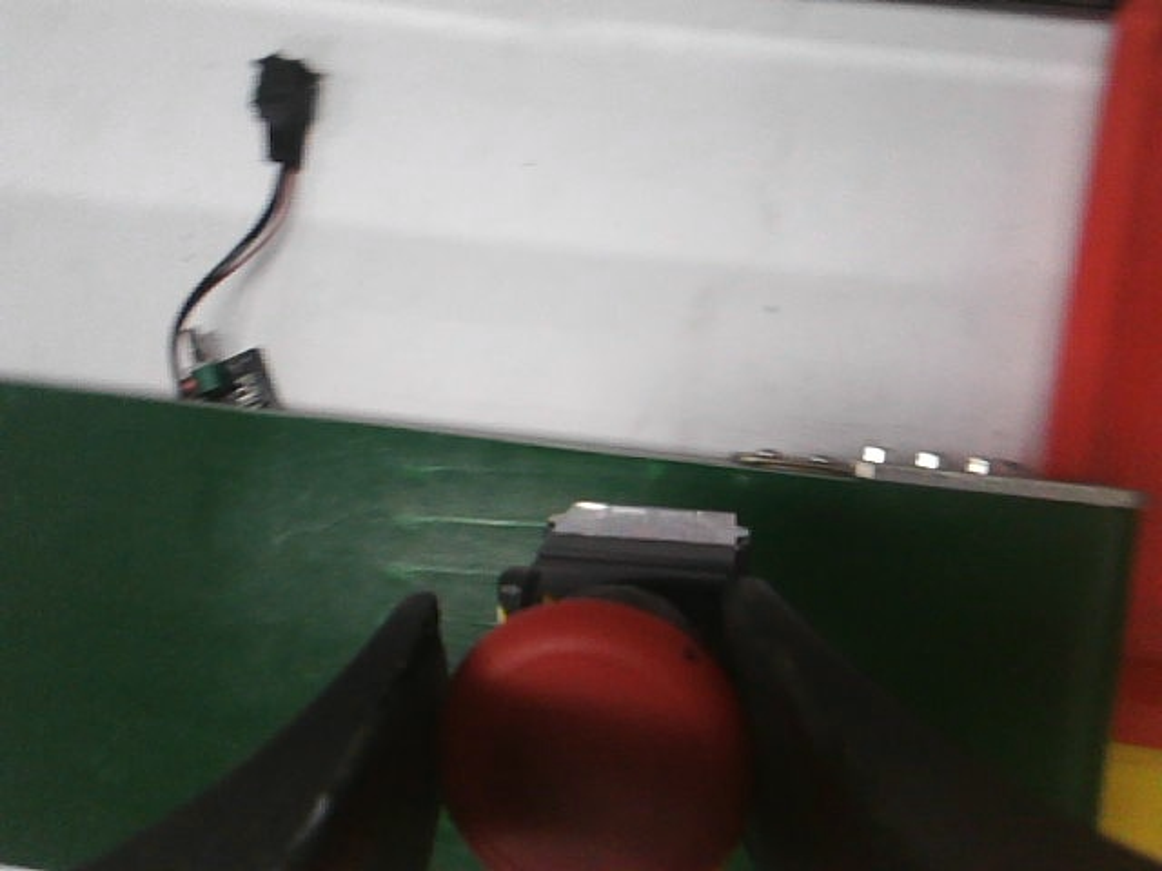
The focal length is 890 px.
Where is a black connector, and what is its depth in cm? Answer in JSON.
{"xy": [287, 82], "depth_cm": 33.7}
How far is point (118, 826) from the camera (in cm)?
27.5
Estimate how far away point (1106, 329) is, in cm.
28.4
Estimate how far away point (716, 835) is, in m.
0.088
